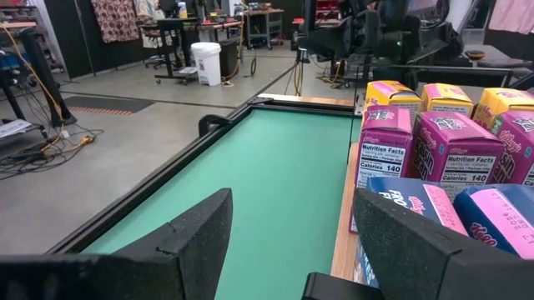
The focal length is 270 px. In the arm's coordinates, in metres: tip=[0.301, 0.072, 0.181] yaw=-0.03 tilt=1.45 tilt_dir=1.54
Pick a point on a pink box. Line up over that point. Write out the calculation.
Pink box: at (459, 151)
Where the gripper would land: below the image
Error right in the image ≈ 0.135 m
Error up in the image ≈ 0.094 m
Image right, in the arm's axes = (cos(yaw), sin(yaw)) = (cos(-0.03), sin(-0.03)) = (1.000, -0.030)
Image up, in the arm's axes = (-sin(yaw), cos(yaw)) = (0.030, 1.000)
Move = error right × image right + error up × image up = 0.135 × (1.000, -0.030) + 0.094 × (0.030, 1.000) = (0.138, 0.090) m
New position = tip + move = (0.301, 0.072) + (0.138, 0.090) = (0.439, 0.162) m
Length of the move = √(0.138² + 0.090²) = 0.165 m
Lined up already (within 0.02 m)? 0.165 ≥ 0.02, so no
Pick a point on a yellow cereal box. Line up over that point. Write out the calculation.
Yellow cereal box: at (388, 92)
Where the gripper would land: below the image
Error right in the image ≈ 0.125 m
Error up in the image ≈ 0.213 m
Image right, in the arm's axes = (cos(yaw), sin(yaw)) = (cos(-0.03), sin(-0.03)) = (1.000, -0.030)
Image up, in the arm's axes = (-sin(yaw), cos(yaw)) = (0.030, 1.000)
Move = error right × image right + error up × image up = 0.125 × (1.000, -0.030) + 0.213 × (0.030, 1.000) = (0.131, 0.209) m
New position = tip + move = (0.301, 0.072) + (0.131, 0.209) = (0.432, 0.281) m
Length of the move = √(0.131² + 0.209²) = 0.247 m
Lined up already (within 0.02 m)? 0.247 ≥ 0.02, so no
